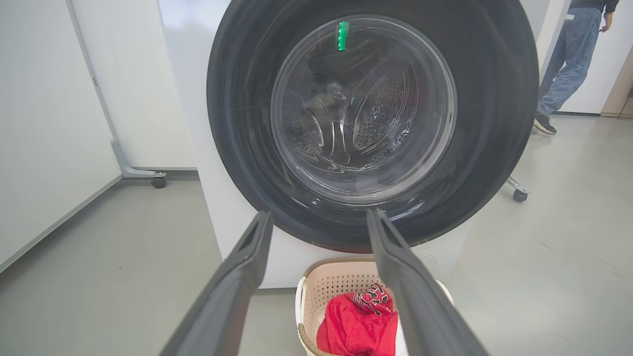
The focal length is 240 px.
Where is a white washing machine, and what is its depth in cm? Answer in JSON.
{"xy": [359, 99], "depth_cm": 44.8}
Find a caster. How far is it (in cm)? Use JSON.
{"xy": [159, 182], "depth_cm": 114.8}
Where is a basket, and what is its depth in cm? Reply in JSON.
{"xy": [337, 276], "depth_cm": 58.6}
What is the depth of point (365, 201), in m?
0.494
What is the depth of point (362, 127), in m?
0.475
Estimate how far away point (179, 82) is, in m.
0.398
